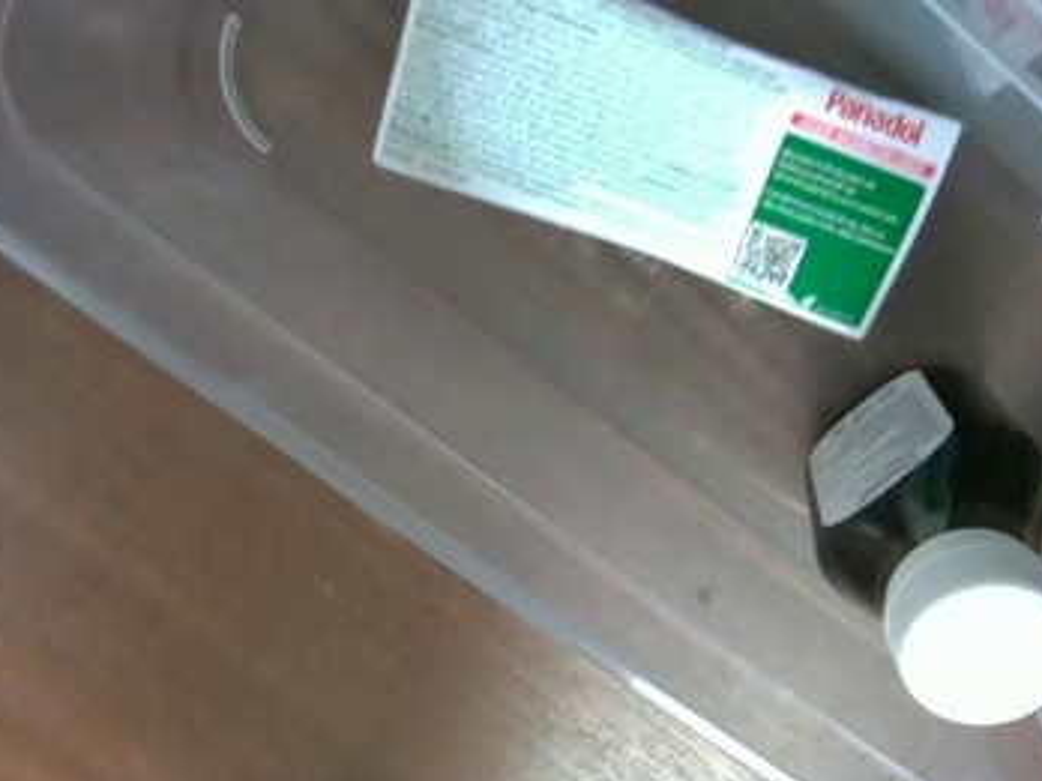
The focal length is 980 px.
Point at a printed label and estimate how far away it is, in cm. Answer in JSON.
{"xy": [896, 423], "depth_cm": 22.5}
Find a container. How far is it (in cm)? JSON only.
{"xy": [552, 402], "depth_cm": 27.4}
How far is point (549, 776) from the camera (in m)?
0.33
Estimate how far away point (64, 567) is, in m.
0.31
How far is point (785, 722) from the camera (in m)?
0.31
